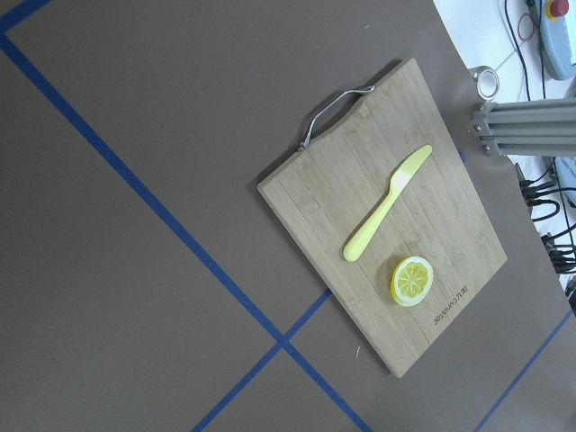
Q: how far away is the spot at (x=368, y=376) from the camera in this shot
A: 55.2 centimetres.
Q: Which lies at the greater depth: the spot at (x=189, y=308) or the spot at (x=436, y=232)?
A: The spot at (x=436, y=232).
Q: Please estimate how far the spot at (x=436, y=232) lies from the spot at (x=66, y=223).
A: 42.8 centimetres.
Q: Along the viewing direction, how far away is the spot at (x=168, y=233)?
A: 41.0 centimetres.
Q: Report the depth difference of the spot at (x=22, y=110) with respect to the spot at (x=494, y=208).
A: -25.9 centimetres.
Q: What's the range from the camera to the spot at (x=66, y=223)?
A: 37.0 centimetres.
